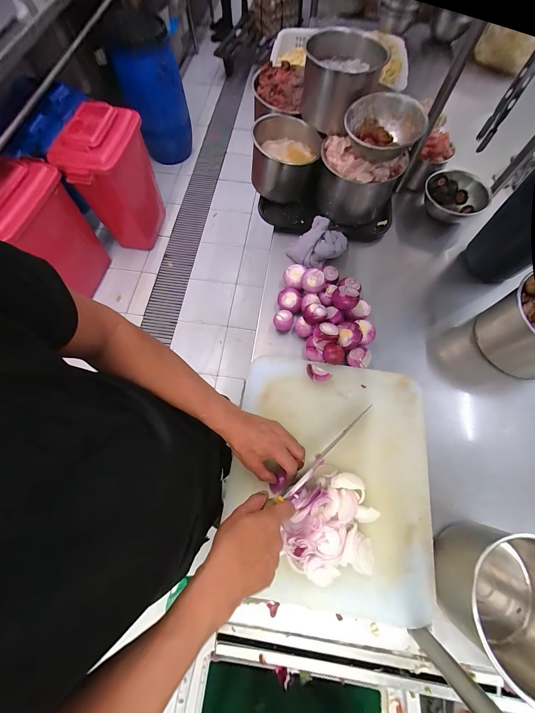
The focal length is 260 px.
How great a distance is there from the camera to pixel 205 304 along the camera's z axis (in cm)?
168.7

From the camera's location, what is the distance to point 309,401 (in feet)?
1.699

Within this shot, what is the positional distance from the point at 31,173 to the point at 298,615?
1.727 meters

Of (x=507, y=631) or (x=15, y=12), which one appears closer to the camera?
(x=507, y=631)

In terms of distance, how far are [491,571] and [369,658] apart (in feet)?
0.800

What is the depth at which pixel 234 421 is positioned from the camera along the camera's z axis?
0.414 m

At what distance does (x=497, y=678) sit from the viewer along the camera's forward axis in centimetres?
38.4

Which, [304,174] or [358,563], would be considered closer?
[358,563]

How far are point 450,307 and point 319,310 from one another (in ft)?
1.120

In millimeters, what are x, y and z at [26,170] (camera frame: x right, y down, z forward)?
(-1010, -782, 1097)

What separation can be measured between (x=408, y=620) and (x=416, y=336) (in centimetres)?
49.3

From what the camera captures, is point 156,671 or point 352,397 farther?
point 352,397

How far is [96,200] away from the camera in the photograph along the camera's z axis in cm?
124.6

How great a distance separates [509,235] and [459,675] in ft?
2.476

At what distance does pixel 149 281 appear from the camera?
5.365 feet

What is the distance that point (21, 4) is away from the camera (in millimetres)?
1008

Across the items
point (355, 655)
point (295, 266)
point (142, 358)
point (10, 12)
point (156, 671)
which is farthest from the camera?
point (10, 12)

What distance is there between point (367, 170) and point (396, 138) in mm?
99

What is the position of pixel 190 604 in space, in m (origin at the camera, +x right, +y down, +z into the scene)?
(-0.077, 0.250, 0.263)

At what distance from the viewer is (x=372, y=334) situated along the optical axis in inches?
21.50

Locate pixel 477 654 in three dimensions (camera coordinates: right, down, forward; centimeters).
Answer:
(32.0, 45.4, 39.8)

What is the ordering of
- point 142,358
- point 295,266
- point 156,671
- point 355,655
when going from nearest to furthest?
point 156,671 → point 142,358 → point 355,655 → point 295,266

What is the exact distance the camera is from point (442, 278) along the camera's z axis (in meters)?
0.668
